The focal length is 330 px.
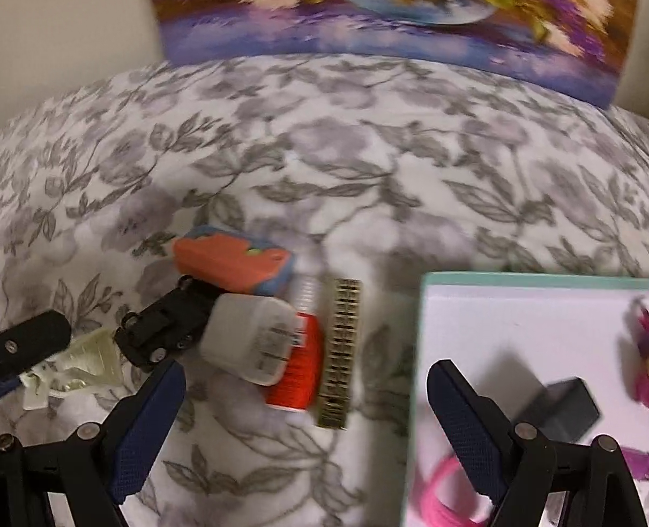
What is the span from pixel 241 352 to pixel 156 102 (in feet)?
1.060

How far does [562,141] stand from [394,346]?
0.272 m

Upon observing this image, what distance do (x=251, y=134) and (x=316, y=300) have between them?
0.543 ft

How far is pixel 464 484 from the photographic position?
5.51 inches

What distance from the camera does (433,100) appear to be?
27.5cm

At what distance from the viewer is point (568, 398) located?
0.120m

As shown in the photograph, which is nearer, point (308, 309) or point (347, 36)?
point (308, 309)

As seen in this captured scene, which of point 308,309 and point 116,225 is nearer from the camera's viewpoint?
point 308,309

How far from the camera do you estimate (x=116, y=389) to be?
174 mm

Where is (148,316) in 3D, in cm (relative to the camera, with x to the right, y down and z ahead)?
(-10.2, 3.0, 17.1)

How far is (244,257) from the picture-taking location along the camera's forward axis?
0.185 meters

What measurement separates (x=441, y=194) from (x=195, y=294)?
0.180 m

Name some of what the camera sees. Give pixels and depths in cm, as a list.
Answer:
- patterned bar (340,353): 16.3 cm
- black toy car (166,329): 16.4 cm
- red tube (300,374): 16.0 cm
- white charger plug (252,337): 14.7 cm
- black box (560,409): 11.9 cm
- pink watch (447,505): 13.5 cm

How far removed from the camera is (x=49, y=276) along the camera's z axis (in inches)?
8.53

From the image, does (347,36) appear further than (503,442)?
Yes

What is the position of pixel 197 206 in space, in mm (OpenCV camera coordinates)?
(-95, -44, 233)

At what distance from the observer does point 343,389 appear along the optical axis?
0.511 ft

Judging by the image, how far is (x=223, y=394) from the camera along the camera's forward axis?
0.173 meters
